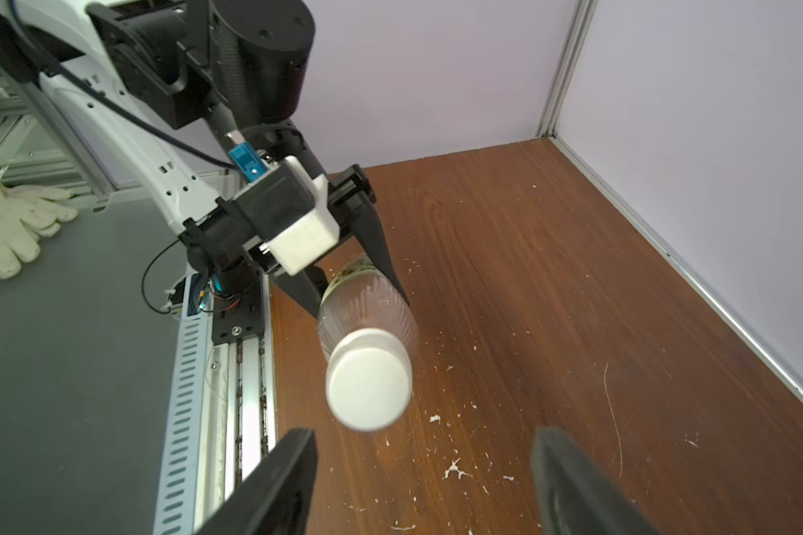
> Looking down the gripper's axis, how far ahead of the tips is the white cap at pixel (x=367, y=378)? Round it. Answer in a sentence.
Moving straight along its axis, the tool tip reaches the level of the white cap at pixel (x=367, y=378) after 5cm.
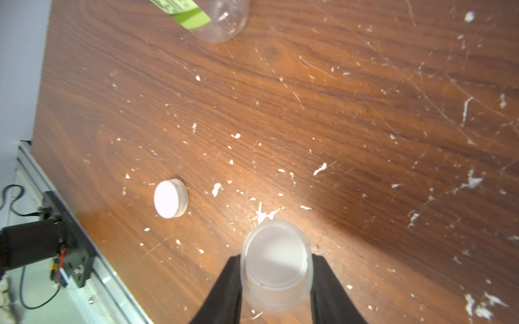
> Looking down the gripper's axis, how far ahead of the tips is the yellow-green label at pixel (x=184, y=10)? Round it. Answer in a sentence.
Moving straight along its axis, the tool tip reaches the level of the yellow-green label at pixel (x=184, y=10) after 12cm.
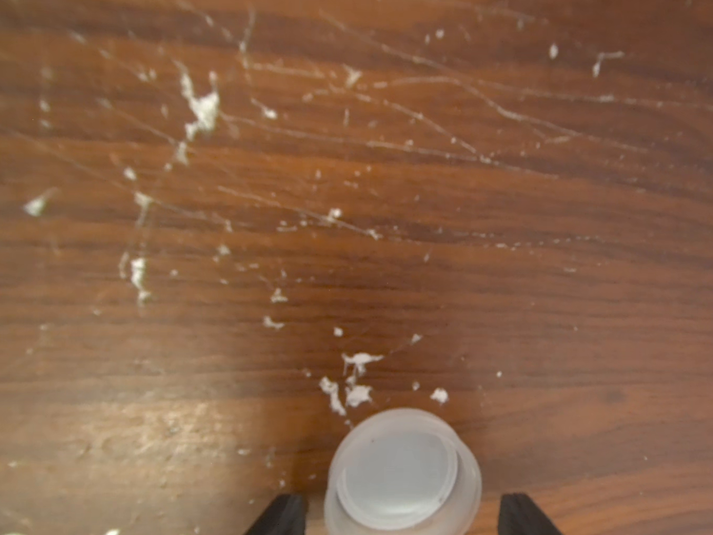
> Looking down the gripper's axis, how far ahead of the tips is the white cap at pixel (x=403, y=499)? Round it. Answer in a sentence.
Moving straight along its axis, the tool tip reaches the level of the white cap at pixel (x=403, y=499) after 1cm.
